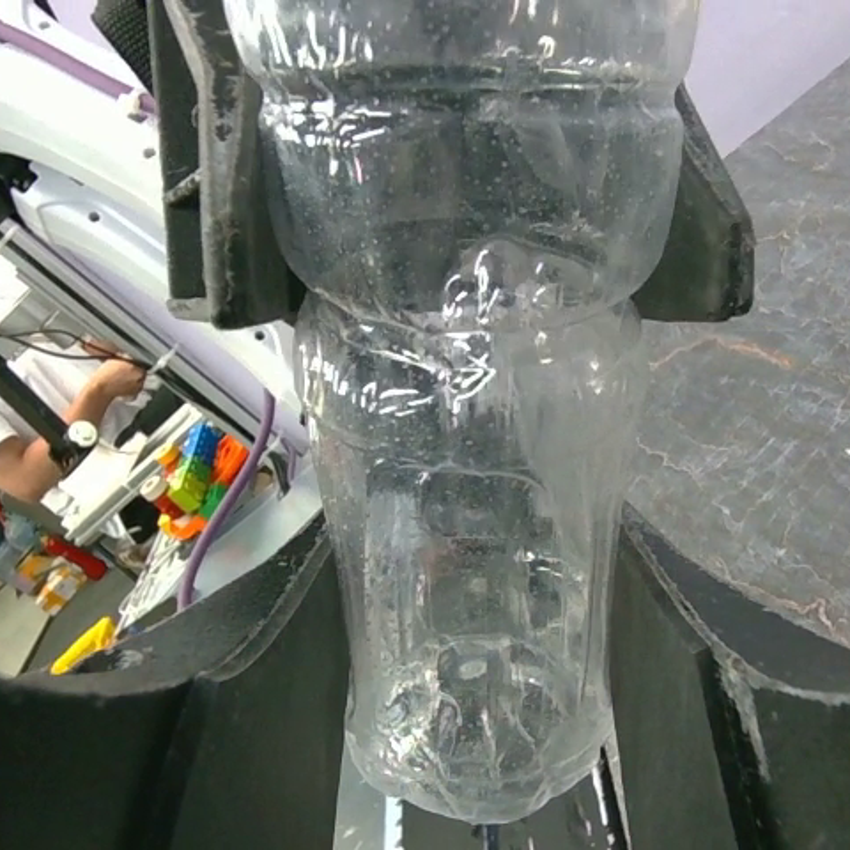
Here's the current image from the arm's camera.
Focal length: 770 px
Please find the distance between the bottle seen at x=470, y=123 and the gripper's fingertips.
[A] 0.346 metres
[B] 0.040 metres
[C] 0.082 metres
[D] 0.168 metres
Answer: C
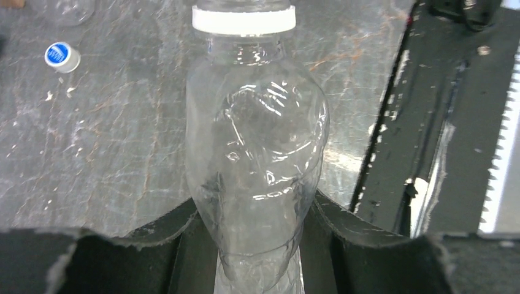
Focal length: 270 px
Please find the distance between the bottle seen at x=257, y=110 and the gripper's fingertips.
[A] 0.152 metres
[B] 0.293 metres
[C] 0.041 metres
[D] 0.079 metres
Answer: D
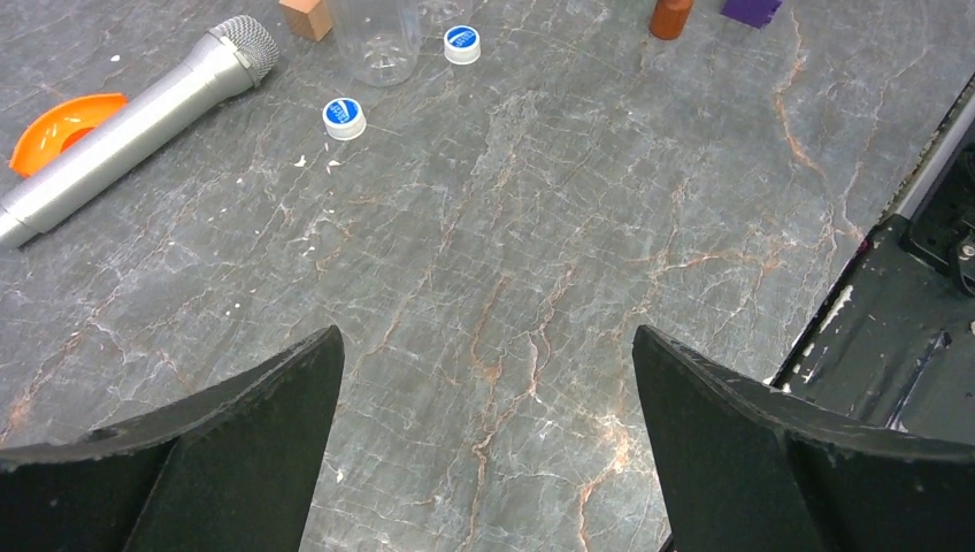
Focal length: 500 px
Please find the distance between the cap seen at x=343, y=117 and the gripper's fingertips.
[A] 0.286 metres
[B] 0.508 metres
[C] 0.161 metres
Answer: A
